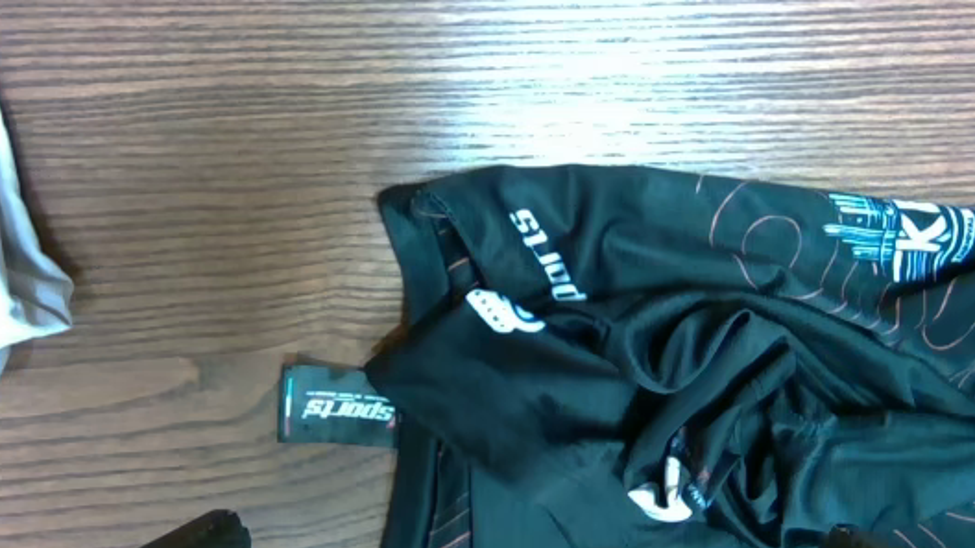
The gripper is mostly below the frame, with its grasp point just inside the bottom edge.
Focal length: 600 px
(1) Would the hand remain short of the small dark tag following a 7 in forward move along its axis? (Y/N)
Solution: N
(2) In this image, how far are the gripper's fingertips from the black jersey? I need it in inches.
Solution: 5.8 in
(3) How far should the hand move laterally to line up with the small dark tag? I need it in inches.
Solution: left: 2.9 in
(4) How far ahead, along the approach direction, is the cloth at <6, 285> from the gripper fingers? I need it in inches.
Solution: 3.4 in
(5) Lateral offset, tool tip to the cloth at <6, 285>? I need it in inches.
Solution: left: 5.9 in
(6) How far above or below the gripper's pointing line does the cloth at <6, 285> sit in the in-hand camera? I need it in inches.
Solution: up: 0.4 in
